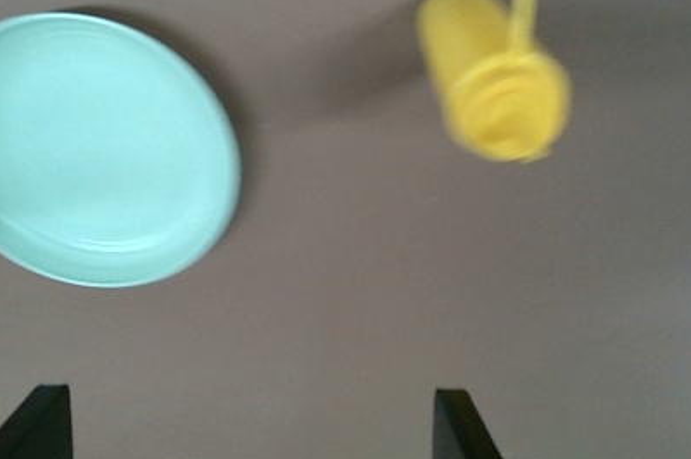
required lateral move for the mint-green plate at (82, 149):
left
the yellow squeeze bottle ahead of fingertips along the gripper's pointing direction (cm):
11.4
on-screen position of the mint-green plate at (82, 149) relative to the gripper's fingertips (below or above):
above
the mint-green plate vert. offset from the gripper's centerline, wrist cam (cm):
up 3.7
